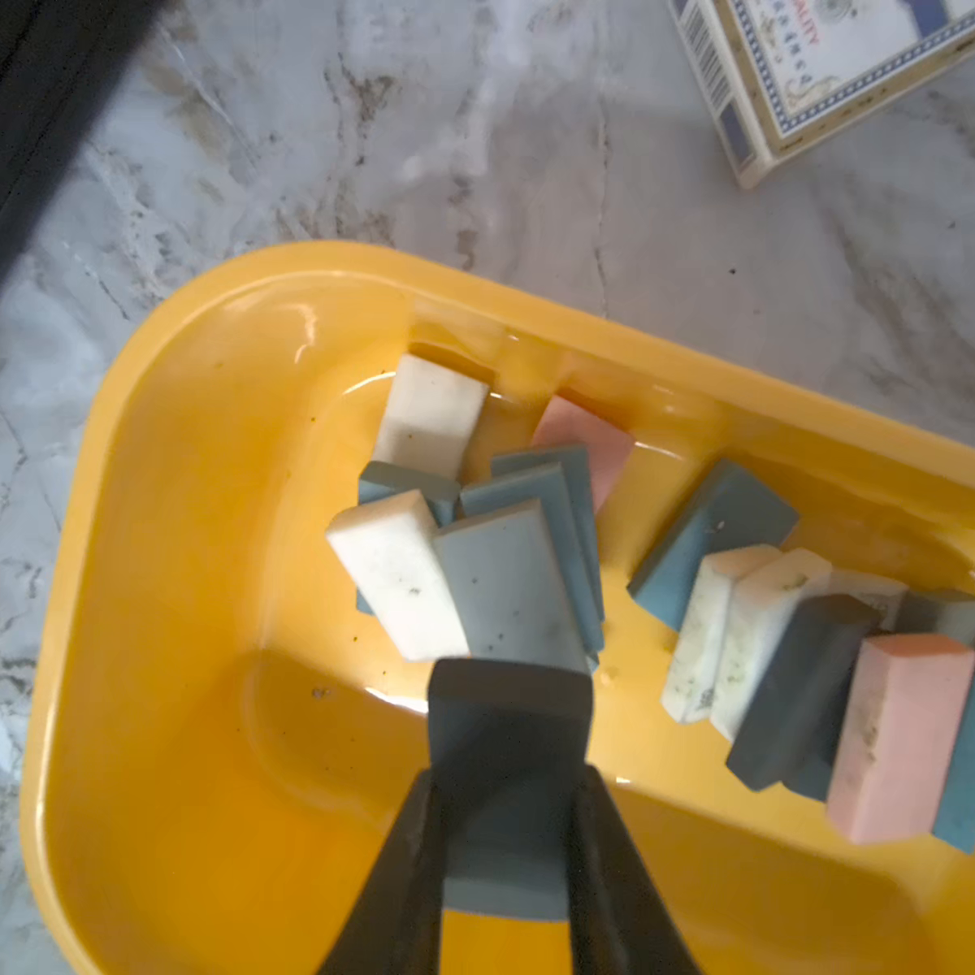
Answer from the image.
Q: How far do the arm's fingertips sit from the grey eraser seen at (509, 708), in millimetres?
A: 26 millimetres
